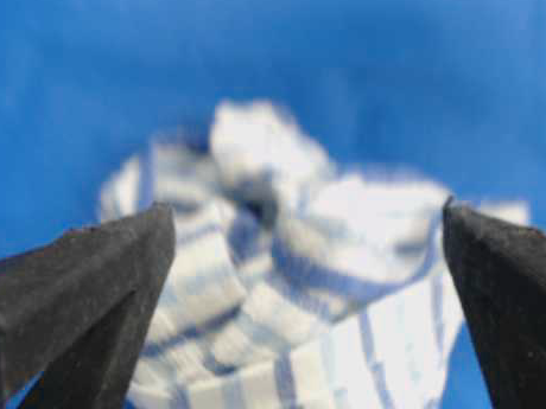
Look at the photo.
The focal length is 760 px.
Pixel 139,146 appears at a camera distance of 303 mm.
Pixel 247,24 appears at a camera distance of 316 mm.
Pixel 162,110 appears at a camera distance of 308 mm.
Pixel 489,129 appears at a camera distance of 291 mm.
Pixel 64,121 appears at a camera distance of 305 mm.
Pixel 129,83 appears at a camera distance of 311 mm.
The z-distance from the camera to pixel 426,39 is 307 mm.
A string stretched from pixel 426,39 to pixel 162,110 would measure 112 mm.
